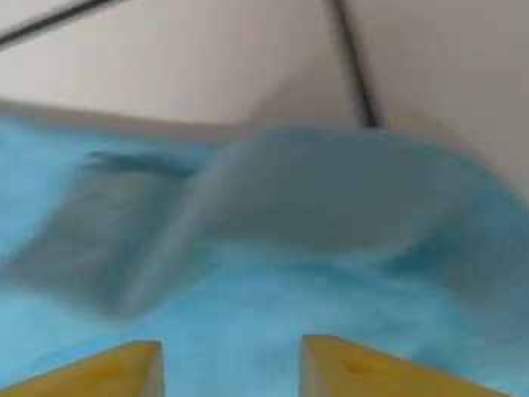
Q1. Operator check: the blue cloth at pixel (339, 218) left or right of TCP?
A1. Right

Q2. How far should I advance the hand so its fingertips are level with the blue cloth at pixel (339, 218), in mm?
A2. 41 mm

